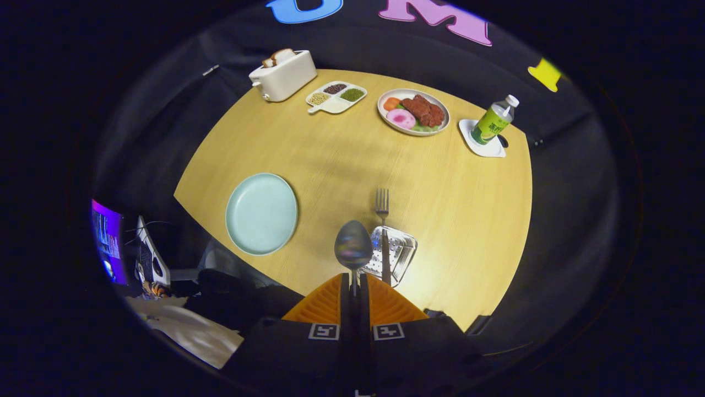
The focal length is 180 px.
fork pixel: (383,213)
